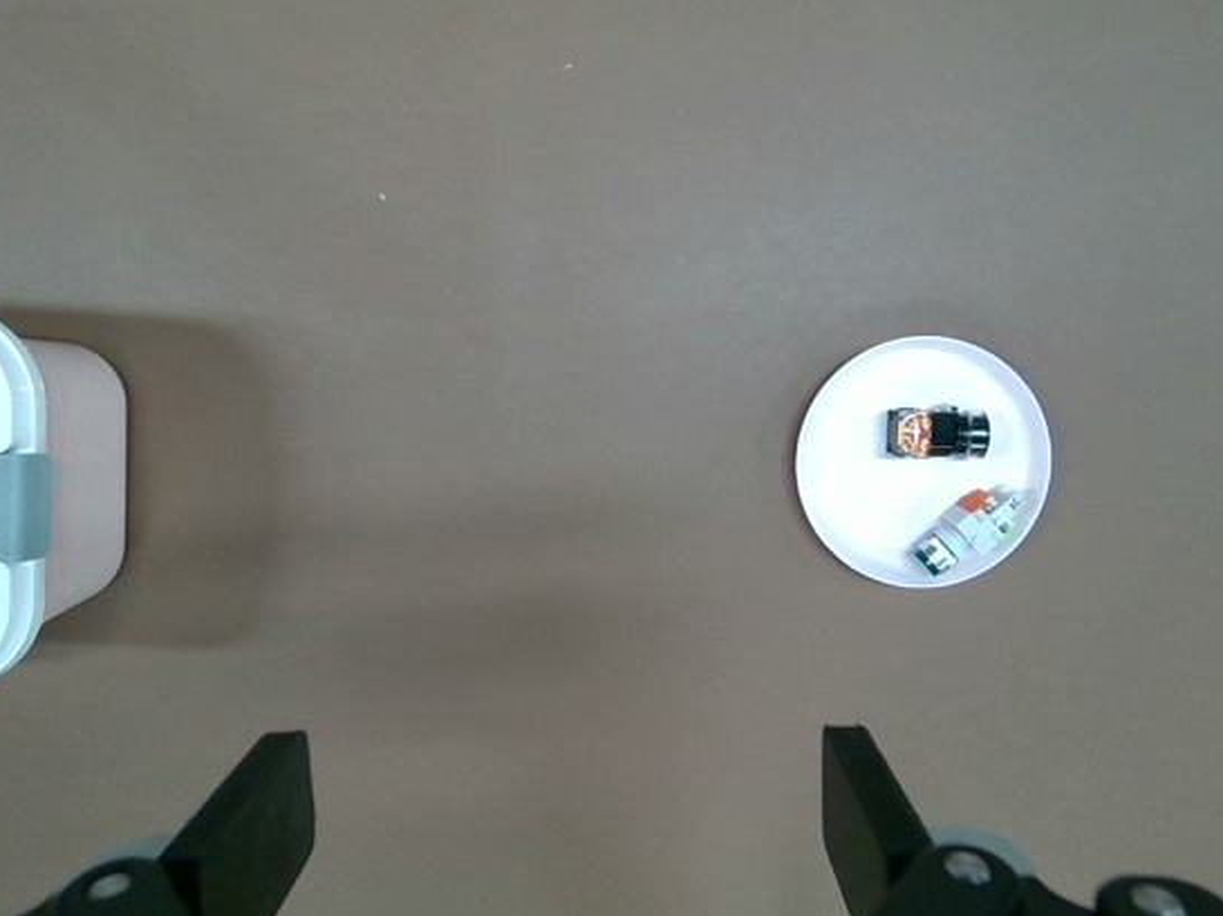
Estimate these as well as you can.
The small white plate @ (870, 502) measures 18.5 cm across.
